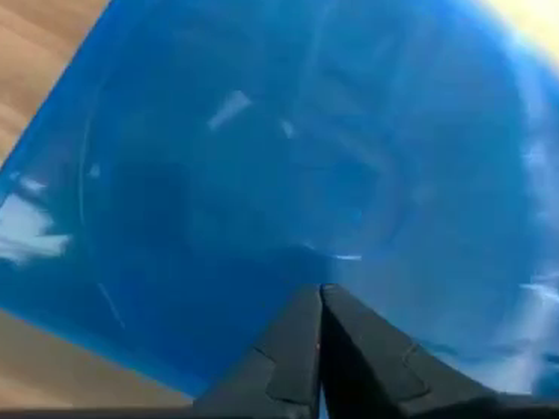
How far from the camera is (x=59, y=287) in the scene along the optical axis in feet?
0.395

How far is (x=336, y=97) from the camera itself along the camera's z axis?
14.6cm

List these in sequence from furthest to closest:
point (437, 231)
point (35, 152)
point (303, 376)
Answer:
point (437, 231) → point (35, 152) → point (303, 376)

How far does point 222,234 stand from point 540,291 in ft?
0.384

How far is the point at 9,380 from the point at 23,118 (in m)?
0.063

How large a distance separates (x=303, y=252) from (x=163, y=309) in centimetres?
4.2

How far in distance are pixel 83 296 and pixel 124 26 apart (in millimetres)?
70

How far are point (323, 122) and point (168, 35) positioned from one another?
0.163ft

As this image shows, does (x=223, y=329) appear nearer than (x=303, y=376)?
No

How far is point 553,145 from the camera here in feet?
0.575

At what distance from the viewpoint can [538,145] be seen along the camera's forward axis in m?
0.173

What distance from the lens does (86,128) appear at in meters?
0.122

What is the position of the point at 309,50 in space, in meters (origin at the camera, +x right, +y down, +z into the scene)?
(0.009, -0.046, 0.143)

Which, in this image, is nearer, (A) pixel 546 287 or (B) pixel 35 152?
(B) pixel 35 152

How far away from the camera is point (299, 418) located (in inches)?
1.39

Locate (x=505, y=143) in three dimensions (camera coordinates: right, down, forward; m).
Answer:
(0.077, -0.022, 0.167)

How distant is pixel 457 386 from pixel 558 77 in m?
0.155

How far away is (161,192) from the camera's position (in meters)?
0.129

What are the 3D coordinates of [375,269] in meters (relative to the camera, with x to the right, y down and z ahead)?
(0.029, 0.018, 0.150)

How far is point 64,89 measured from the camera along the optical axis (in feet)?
0.394

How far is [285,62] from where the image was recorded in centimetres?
14.1

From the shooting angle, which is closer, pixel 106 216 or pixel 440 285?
pixel 106 216

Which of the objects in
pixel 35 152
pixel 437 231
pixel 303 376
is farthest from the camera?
pixel 437 231
